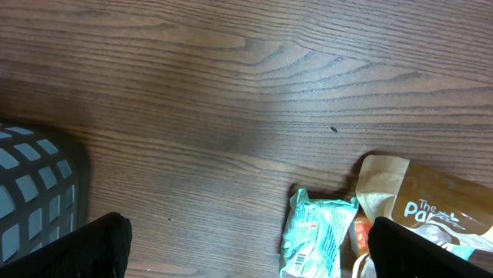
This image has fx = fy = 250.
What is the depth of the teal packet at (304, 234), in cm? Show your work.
True span ≈ 6.3 cm
Endpoints: (284, 231), (342, 242)
Apparent span = sqrt((342 - 284)^2 + (242 - 231)^2) = 59 px
Depth = focal length * true span / apparent span = 250 * 6.3 / 59 = 26.7 cm
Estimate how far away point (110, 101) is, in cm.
27.0
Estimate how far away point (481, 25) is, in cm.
24.9
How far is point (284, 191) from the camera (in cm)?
29.2
